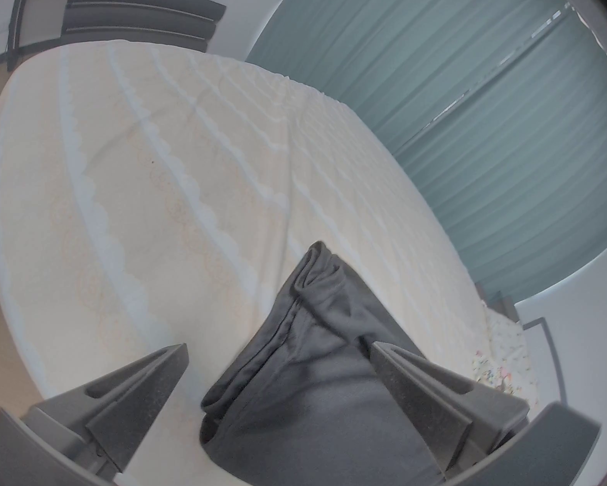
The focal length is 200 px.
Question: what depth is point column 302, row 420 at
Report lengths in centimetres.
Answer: 10.5 centimetres, roughly.

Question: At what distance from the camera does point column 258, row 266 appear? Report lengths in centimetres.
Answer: The depth is 15.9 centimetres.

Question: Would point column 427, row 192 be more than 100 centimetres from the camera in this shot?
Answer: Yes.

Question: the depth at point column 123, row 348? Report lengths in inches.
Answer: 2.8 inches.

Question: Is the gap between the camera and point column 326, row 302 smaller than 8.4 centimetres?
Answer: No.

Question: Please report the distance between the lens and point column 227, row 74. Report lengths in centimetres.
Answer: I'd say 32.9 centimetres.

